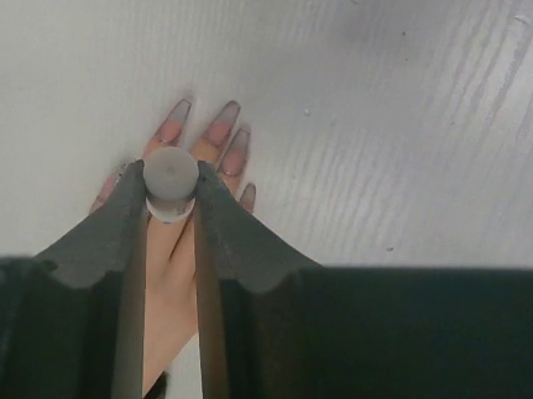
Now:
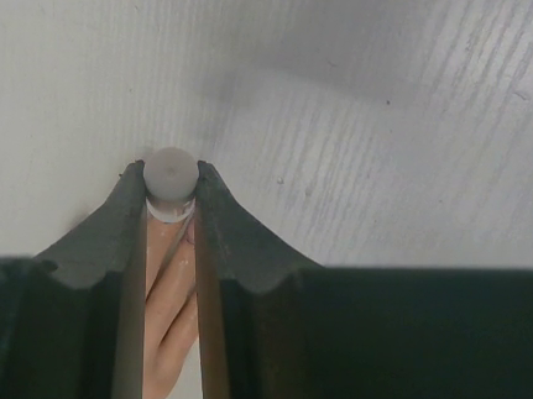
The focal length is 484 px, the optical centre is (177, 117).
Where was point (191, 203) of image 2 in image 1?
on the gripper
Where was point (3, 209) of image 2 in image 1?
[50, 158]
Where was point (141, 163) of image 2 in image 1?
on the gripper
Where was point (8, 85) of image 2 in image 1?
[62, 39]
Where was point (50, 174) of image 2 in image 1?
[95, 121]
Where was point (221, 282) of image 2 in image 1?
on the gripper
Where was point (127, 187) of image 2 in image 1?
on the gripper
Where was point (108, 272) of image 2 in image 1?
on the gripper
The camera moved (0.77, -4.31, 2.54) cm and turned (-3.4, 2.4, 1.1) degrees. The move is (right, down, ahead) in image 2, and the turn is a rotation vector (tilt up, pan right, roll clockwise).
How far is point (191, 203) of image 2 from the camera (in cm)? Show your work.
Match in image 1: it moves with the camera, so can't triangulate
Depth by eye: about 13.5 cm
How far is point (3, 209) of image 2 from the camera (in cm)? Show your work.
Match in image 1: (50, 158)
Lens distortion: small
Without the rotation = (50, 158) rotated by (3.4, -2.4, -1.1) degrees = (29, 132)
Parallax in y = 132 - 209 = -77 px
Pixels from centre = 132 - 117 = 15 px
Depth = (focal length * move down - pixels from centre * move ahead) / parallax = (484 * (-4.31) - 15 * 2.54) / (-77) = (-2086.04 - 38.1) / (-77) = -2124.14 / (-77) = 27.6 cm
